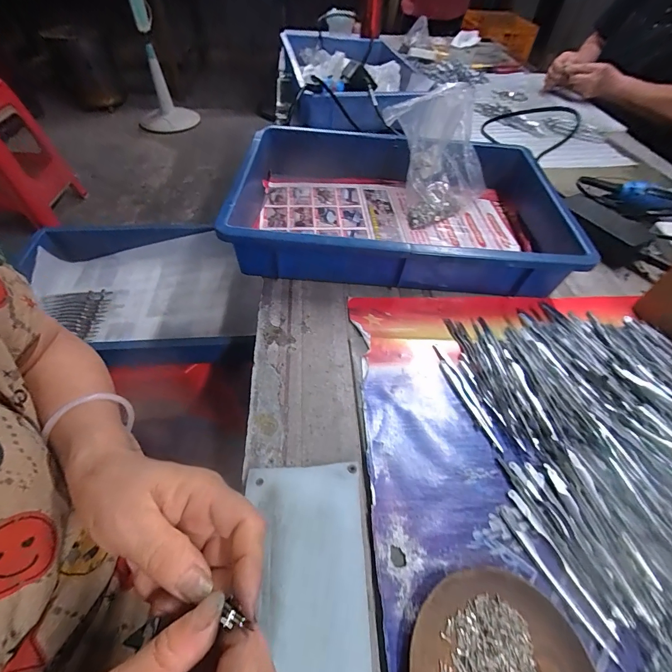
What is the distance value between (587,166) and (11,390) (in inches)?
37.46

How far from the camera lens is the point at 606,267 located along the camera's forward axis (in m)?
0.48

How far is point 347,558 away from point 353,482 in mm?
54

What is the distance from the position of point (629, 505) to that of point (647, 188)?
52.5 cm

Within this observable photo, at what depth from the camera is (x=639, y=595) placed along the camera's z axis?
0.24m

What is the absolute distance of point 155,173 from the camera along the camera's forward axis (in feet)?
5.90

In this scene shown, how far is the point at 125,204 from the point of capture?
1575 millimetres

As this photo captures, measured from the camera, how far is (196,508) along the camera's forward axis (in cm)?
19.5

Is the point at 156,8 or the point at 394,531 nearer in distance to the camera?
the point at 394,531

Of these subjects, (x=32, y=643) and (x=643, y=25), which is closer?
(x=32, y=643)

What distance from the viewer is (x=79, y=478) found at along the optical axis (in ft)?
0.69

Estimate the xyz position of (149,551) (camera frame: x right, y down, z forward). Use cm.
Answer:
(-9.6, 11.1, 17.6)

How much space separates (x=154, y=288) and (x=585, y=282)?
0.70m

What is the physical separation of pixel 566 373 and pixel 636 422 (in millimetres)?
66

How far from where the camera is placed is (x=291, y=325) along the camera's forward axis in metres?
0.39

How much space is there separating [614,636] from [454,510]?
0.401ft

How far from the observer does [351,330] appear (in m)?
0.39

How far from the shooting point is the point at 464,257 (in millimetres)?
374

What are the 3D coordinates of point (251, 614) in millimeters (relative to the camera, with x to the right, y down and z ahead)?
(-41, 134, 165)

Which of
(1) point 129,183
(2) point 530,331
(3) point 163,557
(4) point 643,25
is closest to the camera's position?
(3) point 163,557

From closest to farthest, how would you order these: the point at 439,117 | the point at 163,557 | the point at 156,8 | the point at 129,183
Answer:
the point at 163,557
the point at 439,117
the point at 129,183
the point at 156,8

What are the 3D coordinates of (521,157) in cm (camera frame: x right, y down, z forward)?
(29.1, -28.0, 53.4)

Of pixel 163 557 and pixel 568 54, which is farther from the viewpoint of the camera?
pixel 568 54
